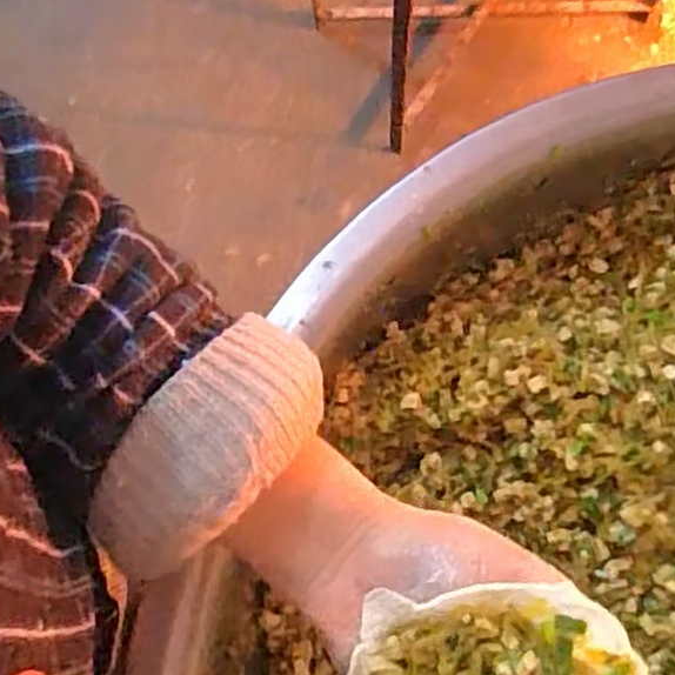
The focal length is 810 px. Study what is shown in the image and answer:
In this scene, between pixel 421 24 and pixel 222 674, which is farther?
pixel 421 24

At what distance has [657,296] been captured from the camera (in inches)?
20.58

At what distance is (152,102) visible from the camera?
140.4 cm

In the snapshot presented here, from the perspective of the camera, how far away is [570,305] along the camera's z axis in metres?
0.532

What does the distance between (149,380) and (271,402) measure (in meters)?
0.046

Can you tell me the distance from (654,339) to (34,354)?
374 millimetres

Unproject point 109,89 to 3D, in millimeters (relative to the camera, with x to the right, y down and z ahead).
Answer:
(-402, -443, 1397)

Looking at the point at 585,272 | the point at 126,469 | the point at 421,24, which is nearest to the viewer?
the point at 126,469

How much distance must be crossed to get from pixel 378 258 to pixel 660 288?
20.3cm

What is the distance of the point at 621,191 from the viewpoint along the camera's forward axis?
0.535 metres

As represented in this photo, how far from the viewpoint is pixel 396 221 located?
17.93 inches

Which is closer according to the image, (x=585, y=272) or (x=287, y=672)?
(x=287, y=672)

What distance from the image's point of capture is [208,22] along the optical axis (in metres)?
1.410

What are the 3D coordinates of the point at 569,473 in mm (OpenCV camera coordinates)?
(143, 80, 503)

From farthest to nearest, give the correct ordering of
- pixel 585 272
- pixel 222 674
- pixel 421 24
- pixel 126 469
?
pixel 421 24, pixel 585 272, pixel 222 674, pixel 126 469

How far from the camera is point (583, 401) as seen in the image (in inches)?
19.52

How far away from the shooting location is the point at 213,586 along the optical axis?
1.393ft

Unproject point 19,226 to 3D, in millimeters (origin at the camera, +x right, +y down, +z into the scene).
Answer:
(-113, -41, 287)

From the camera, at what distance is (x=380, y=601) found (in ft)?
1.046

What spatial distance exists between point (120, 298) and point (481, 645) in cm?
18.5

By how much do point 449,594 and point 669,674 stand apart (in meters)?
0.287

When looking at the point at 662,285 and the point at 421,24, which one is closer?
the point at 662,285

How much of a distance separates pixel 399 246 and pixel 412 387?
3.51 inches
